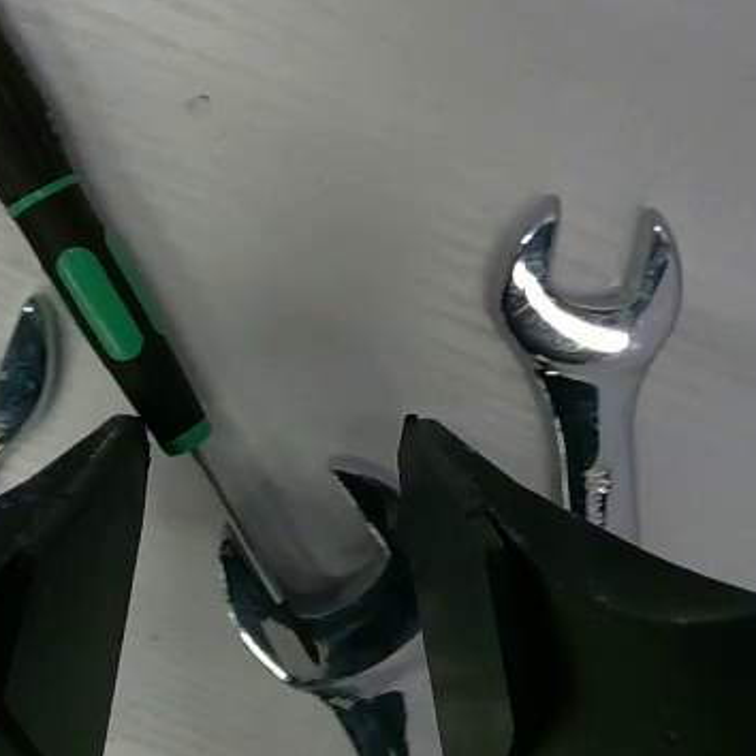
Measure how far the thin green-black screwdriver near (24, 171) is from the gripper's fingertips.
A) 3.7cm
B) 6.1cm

B)

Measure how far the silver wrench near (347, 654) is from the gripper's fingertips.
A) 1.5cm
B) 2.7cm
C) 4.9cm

C)

